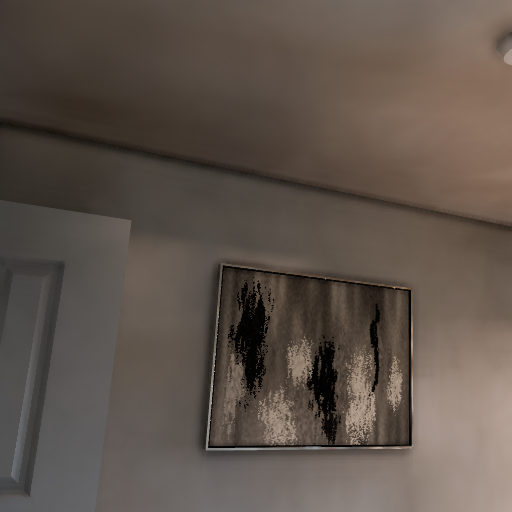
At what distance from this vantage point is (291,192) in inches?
69.32

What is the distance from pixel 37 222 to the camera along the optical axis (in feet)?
3.959

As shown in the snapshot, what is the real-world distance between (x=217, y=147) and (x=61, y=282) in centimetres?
65.6

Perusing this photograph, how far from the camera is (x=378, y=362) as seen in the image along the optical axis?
1737mm

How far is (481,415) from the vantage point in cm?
190.0

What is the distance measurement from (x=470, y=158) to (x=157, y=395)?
1263 mm

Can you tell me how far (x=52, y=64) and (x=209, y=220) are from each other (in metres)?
0.697

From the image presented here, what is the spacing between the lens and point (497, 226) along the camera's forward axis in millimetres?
2116

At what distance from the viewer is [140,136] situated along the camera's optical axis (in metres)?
1.470

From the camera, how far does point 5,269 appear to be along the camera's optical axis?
1169mm

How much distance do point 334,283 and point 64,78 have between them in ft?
3.665

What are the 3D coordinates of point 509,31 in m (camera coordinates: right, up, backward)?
(0.503, 0.446, -0.905)

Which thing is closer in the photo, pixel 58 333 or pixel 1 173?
pixel 58 333

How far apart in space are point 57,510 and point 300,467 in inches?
31.68

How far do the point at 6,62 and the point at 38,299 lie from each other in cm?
59.3

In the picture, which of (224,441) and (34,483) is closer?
(34,483)

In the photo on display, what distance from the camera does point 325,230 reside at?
1.785 meters

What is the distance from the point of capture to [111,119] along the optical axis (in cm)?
137.1

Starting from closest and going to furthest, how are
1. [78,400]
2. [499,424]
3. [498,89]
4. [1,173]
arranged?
[498,89] → [78,400] → [1,173] → [499,424]

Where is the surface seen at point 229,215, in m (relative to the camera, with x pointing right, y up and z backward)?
(-0.096, 0.147, -1.654)

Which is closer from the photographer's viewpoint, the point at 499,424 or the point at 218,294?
the point at 218,294

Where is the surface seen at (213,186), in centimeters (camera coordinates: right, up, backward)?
(-15.4, 25.2, -165.1)

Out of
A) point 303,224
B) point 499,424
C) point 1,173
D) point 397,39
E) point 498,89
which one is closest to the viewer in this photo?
point 397,39
